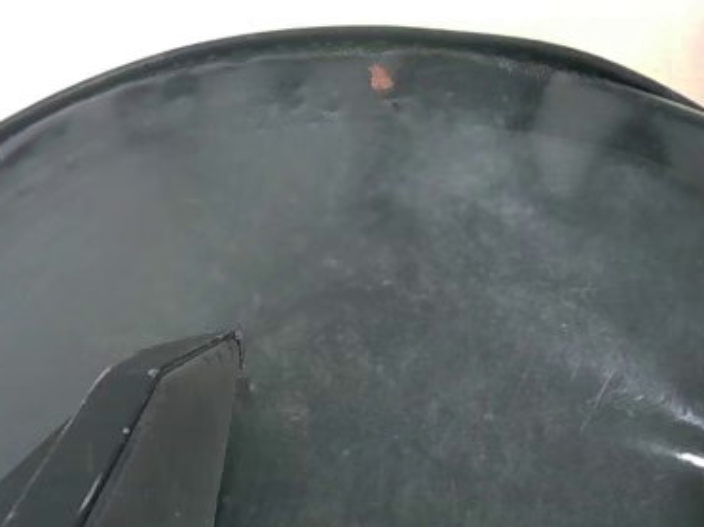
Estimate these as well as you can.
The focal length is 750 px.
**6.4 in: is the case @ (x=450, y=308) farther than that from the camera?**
no

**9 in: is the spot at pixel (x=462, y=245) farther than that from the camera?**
no

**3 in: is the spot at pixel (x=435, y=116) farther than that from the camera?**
yes

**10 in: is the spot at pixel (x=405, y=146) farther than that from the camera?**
no

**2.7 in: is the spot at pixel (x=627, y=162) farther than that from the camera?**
yes

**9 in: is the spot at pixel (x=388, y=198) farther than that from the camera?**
no

